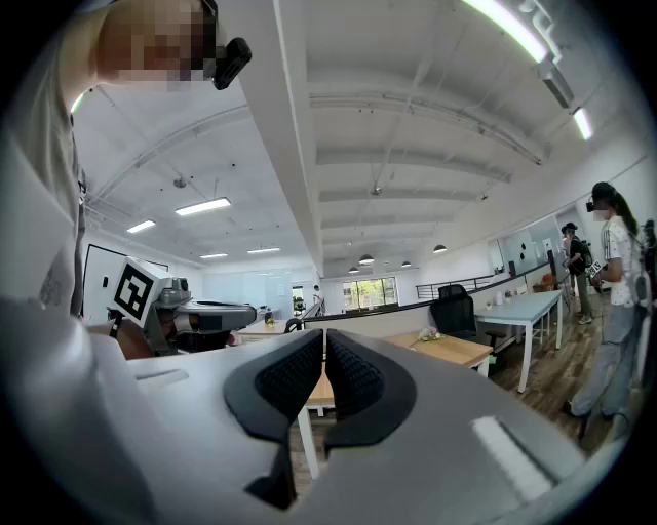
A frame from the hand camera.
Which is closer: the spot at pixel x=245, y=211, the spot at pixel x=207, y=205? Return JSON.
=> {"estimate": "spot at pixel x=207, y=205"}
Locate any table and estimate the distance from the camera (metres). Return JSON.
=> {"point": [452, 350], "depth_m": 0.8}
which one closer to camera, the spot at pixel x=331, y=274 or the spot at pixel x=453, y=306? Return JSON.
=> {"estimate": "spot at pixel x=453, y=306"}
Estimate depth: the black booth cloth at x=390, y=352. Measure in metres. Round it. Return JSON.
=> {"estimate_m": null}
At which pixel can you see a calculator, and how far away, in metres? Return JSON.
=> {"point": null, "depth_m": null}
